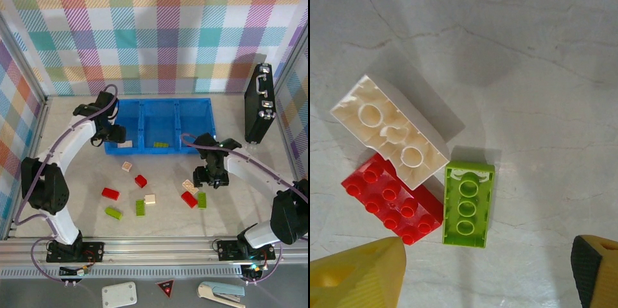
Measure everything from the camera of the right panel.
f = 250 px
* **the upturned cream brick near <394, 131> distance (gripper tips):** 88 mm
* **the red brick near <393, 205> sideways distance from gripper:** left by 62 mm
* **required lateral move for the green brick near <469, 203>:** left
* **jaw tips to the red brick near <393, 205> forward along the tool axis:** 66 mm
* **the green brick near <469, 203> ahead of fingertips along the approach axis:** 74 mm
